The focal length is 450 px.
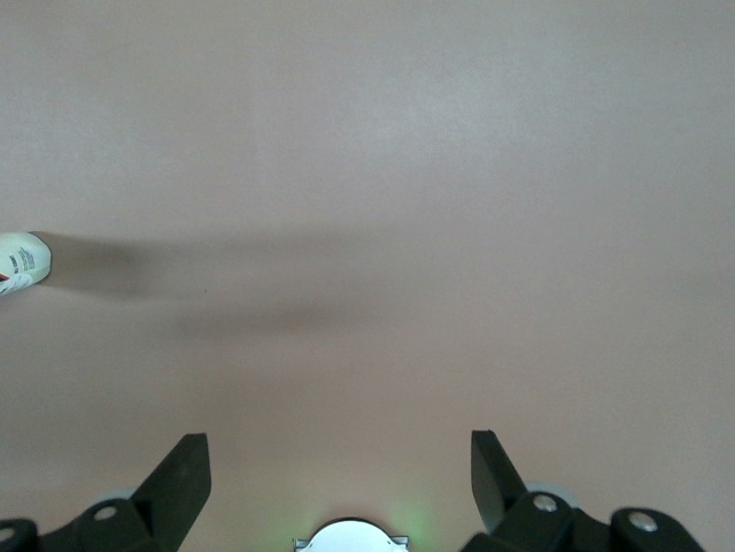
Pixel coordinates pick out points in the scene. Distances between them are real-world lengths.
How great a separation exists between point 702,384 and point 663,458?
0.430 feet

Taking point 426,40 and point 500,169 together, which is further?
point 500,169

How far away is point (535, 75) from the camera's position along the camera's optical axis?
54.7 centimetres

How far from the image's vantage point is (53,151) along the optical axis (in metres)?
0.568

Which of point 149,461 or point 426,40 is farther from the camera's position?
point 149,461

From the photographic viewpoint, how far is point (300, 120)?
56.0 cm

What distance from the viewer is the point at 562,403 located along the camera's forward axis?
2.163 feet

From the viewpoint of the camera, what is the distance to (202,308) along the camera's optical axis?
2.039ft

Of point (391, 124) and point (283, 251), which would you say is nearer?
point (391, 124)

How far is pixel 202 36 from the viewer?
21.11 inches

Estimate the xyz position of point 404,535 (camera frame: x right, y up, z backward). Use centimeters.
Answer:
(5.6, -41.9, -71.9)

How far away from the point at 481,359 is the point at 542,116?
337 mm

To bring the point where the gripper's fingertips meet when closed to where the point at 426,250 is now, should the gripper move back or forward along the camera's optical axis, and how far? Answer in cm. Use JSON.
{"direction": "forward", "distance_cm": 43.8}

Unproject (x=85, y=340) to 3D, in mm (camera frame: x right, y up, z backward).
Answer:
(-409, -91, -632)

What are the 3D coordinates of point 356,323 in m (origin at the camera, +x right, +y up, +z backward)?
(-0.019, -0.065, -0.628)

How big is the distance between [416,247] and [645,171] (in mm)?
315

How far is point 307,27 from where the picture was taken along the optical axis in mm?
533

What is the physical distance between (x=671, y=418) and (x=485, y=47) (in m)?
0.598

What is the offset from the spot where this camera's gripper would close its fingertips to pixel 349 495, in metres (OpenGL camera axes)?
(-0.022, -0.283, -0.535)

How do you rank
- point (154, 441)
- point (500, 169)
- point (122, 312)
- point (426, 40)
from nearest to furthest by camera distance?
point (426, 40) < point (500, 169) < point (122, 312) < point (154, 441)

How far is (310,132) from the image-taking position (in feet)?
1.852

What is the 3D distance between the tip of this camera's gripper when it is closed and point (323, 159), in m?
0.463

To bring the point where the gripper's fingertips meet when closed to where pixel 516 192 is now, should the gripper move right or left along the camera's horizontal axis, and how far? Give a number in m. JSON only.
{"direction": "right", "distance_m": 0.203}

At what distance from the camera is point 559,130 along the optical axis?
563 mm

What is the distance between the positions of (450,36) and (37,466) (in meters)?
0.862

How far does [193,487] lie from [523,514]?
97 millimetres

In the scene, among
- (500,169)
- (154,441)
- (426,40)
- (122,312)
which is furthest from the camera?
(154,441)
